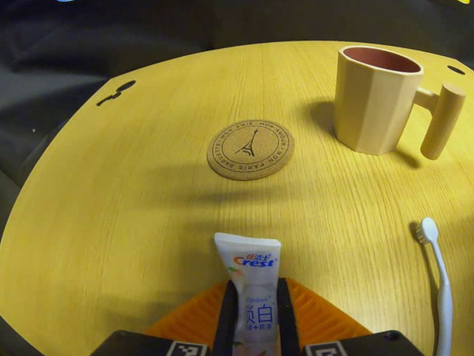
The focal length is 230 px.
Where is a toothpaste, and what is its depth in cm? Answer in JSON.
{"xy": [248, 254], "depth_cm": 13.3}
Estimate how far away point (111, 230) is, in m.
0.197
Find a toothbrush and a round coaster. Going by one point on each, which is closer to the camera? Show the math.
Toothbrush: at (427, 233), depth ≈ 14.2 cm
Round coaster: at (251, 148), depth ≈ 23.3 cm
Compare the depths: 14.2 < 23.3
Closer: toothbrush
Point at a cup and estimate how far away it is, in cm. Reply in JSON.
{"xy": [380, 75], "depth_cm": 13.2}
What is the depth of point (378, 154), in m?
0.206
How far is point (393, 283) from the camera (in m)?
0.136
